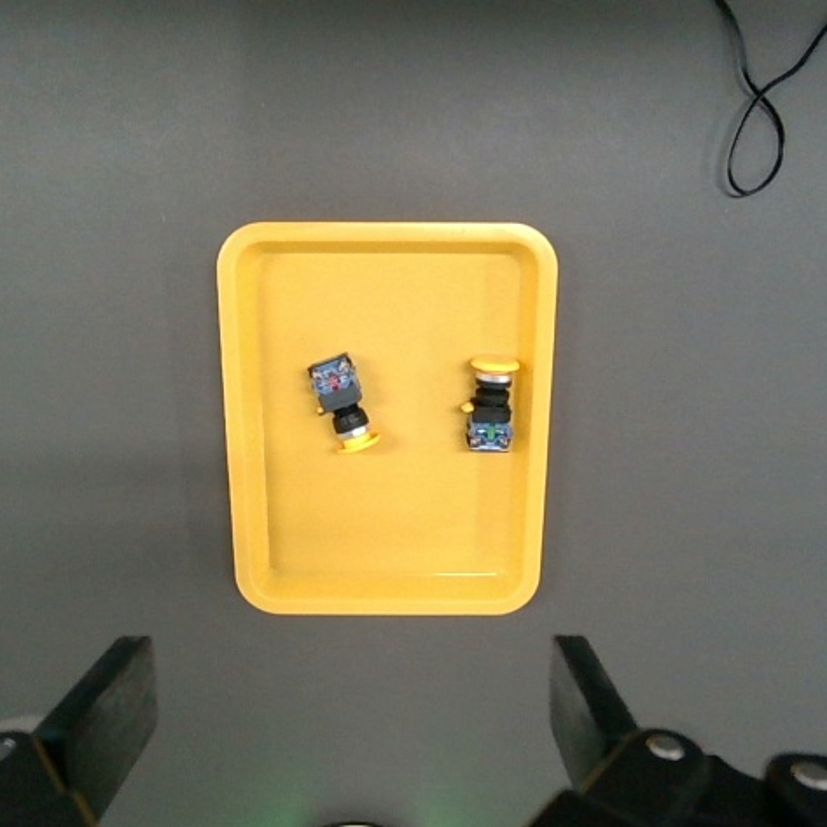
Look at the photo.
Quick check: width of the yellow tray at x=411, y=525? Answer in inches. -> Looks like 10.4 inches.
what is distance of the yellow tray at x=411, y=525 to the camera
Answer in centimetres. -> That's 60.8 centimetres.
